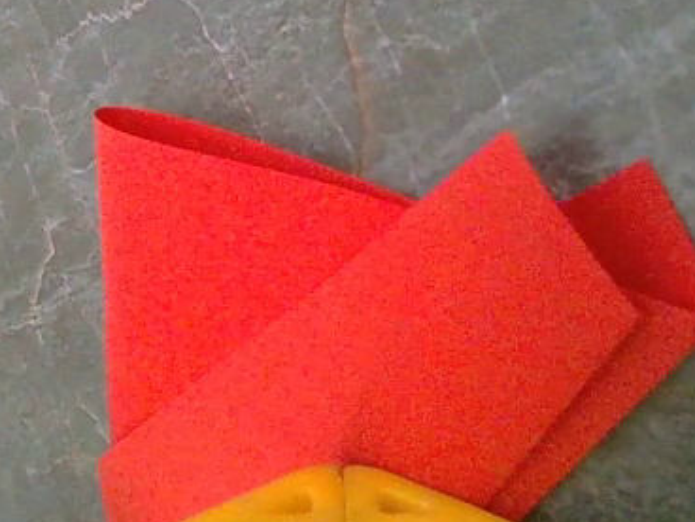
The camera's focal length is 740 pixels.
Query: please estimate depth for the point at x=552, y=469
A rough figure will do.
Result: It's about 7 cm away.
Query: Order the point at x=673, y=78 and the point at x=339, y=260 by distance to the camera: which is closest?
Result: Closer: the point at x=673, y=78
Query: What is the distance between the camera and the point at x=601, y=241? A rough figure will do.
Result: Looks like 7 cm.
